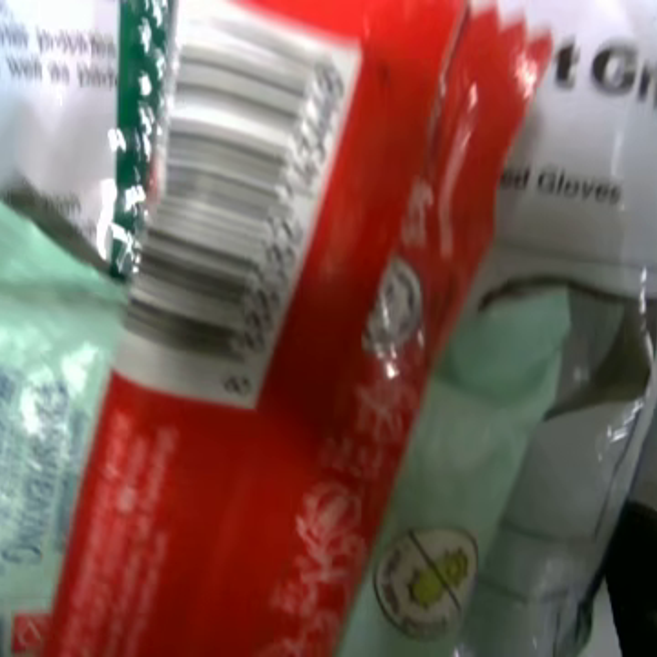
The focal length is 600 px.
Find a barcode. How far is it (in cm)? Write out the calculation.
Pixel: (263, 75)
Edge pixels: (161, 191), (315, 221)
Size in pixels = √((315 - 161)² + (221 - 191)²) = 157 px
True size ≈ 1.3 cm
Distance = focal length × true size / size in pixels = 600 × 1.3 / 157 = 5.0 cm
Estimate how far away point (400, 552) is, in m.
0.062
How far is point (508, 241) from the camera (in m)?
0.074
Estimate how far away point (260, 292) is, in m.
0.049
